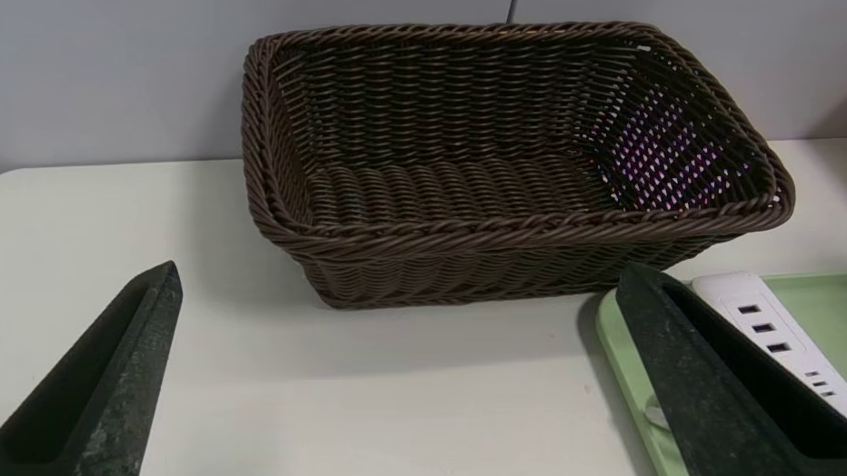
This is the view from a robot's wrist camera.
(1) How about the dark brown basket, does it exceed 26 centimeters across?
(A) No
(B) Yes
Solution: (A) No
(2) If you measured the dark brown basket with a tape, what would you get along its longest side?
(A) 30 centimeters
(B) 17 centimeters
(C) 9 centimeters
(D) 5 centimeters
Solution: (A) 30 centimeters
